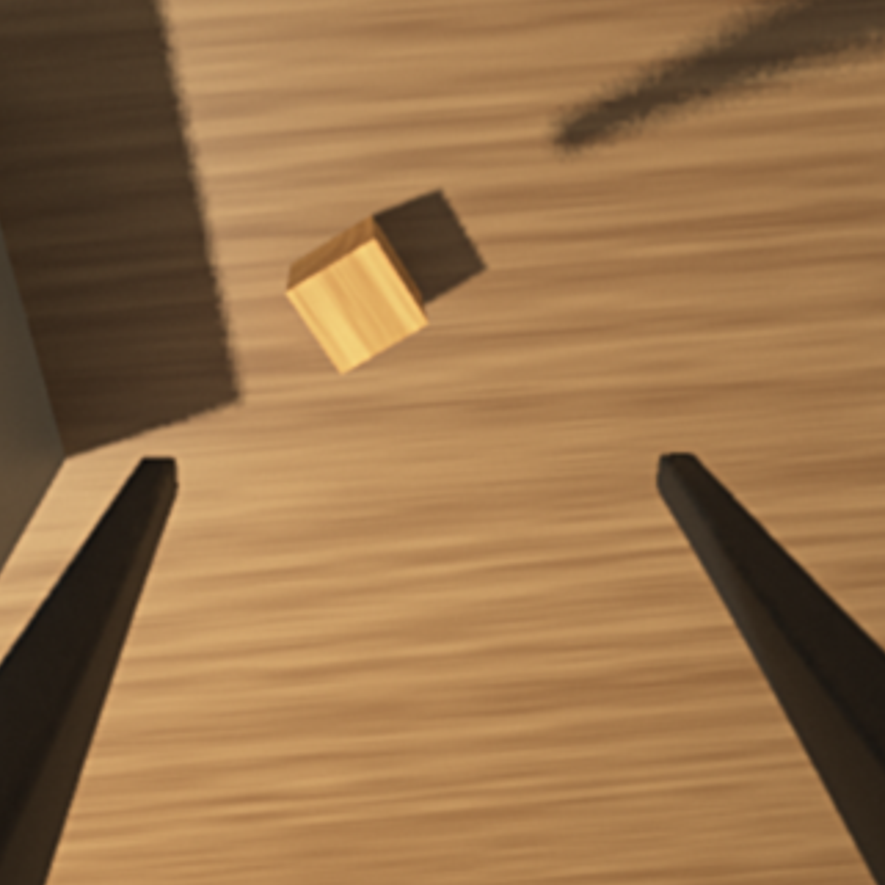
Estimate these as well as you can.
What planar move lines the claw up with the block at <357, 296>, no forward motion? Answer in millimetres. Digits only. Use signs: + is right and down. [-11, -1]
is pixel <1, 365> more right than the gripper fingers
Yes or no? No.
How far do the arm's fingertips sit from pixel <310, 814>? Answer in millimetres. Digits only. 255
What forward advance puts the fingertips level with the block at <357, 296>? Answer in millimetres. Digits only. 102
